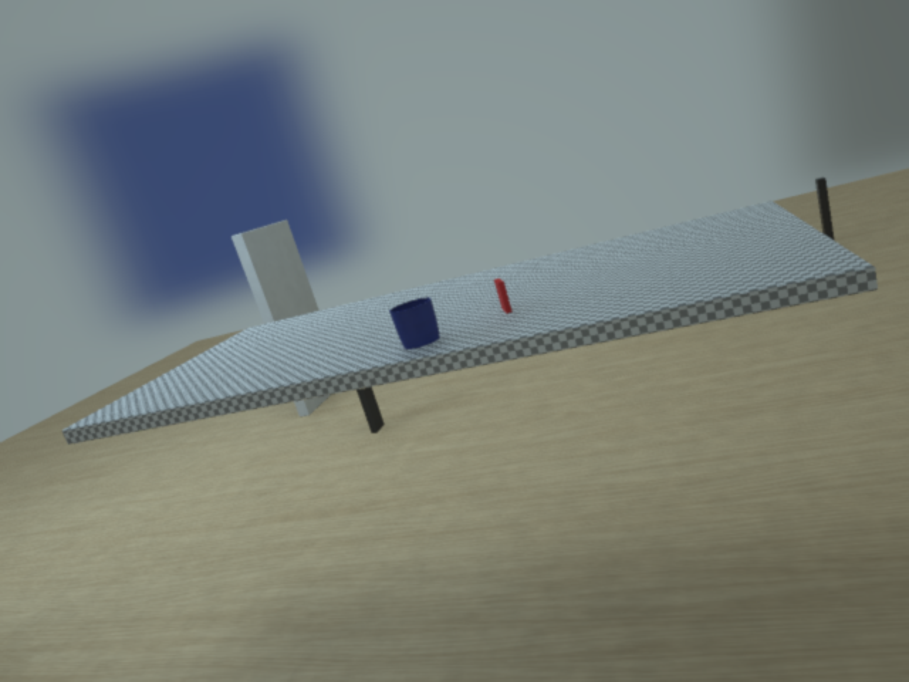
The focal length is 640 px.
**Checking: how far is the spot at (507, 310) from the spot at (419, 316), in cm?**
about 14.7 cm

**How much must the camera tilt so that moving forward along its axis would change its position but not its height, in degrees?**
about 14°

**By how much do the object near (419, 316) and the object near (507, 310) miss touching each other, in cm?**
about 10.8 cm

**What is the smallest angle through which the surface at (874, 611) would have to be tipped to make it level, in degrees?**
about 0°

